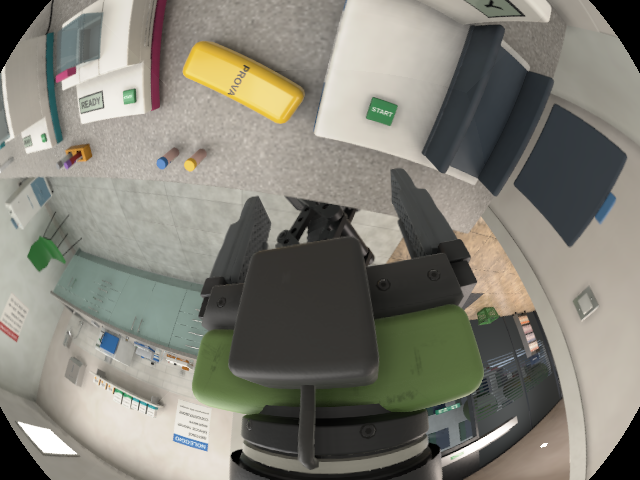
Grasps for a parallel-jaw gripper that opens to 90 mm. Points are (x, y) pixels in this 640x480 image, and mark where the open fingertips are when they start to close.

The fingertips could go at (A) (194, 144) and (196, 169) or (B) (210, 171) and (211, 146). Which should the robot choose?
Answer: A

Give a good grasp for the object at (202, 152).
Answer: [[190, 149], [205, 166]]

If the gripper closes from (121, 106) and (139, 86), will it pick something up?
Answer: No

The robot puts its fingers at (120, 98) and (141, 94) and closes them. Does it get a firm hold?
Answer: Yes

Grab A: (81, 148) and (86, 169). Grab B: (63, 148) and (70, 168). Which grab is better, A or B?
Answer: B

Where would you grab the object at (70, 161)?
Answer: [[61, 153], [79, 163]]

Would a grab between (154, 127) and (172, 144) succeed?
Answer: No

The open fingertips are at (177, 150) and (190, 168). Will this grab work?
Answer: No

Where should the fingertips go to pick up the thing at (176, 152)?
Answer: [[164, 147], [176, 164]]

